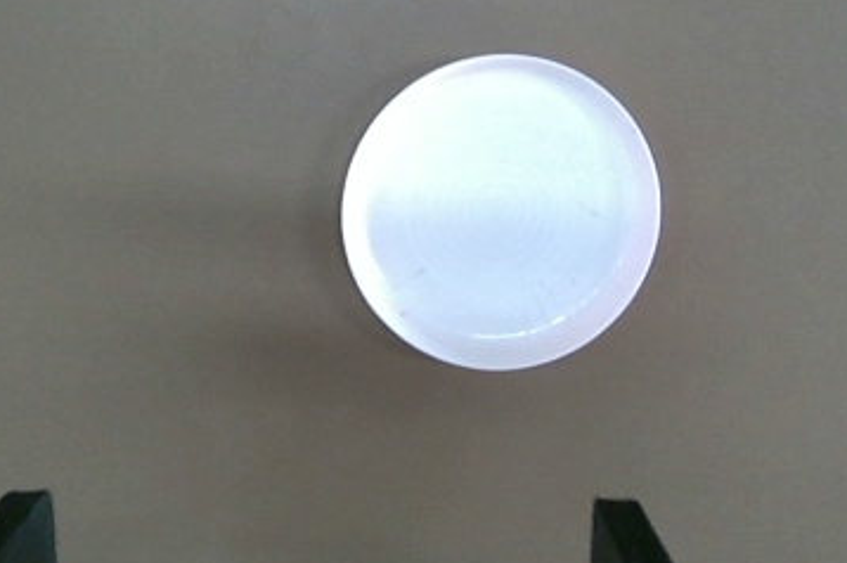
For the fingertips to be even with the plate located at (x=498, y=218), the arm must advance 15 inches.
